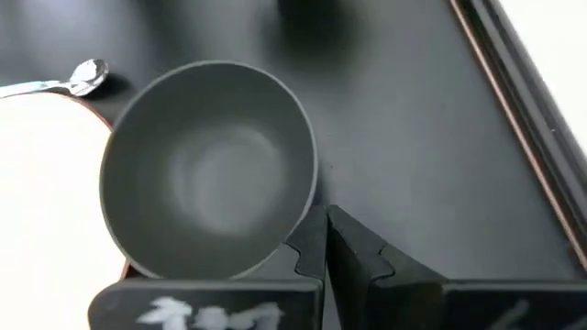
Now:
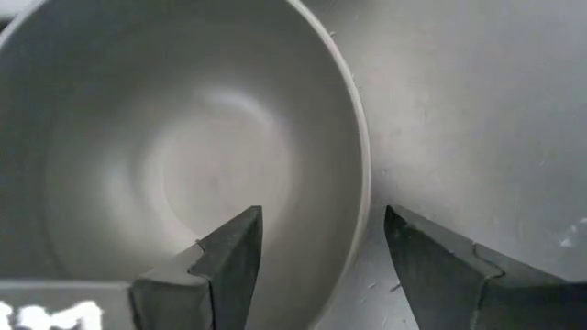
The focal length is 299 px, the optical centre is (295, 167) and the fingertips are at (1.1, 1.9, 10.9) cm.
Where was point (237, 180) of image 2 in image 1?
[247, 187]
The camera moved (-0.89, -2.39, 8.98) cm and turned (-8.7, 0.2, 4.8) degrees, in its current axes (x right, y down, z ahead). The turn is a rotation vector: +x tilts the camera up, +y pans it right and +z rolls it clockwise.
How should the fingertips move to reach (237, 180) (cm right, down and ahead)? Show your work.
Same point in image 1: (247, 187)
Lens distortion: small
With the camera's turn undone = (247, 187) rotated by (8.7, -0.2, -4.8) degrees = (246, 146)
Parallax in y = 146 - 180 = -34 px
Pixels from centre = 146 - 167 = -21 px
Depth = (focal length · move down - pixels from centre · move ahead) / parallax = (299 · (-2.39) - (-21) · 8.98) / (-34) = (-714.61 - (-188.58)) / (-34) = -526.03 / (-34) = 15.5 cm
Right of the camera = (x - centre x) · depth / focal length = (237 - 295) · 15.5 / 299 = -3.0 cm
Down from the camera = (y - centre y) · depth / focal length = (180 - 167) · 15.5 / 299 = 0.7 cm
From the fingertips = (right, down, depth) - fingertips = (-3.0, 0.7, 15.5) - (1.1, 1.9, 10.9) = (-4.1, -1.2, 4.6) cm
Between the fingers? no
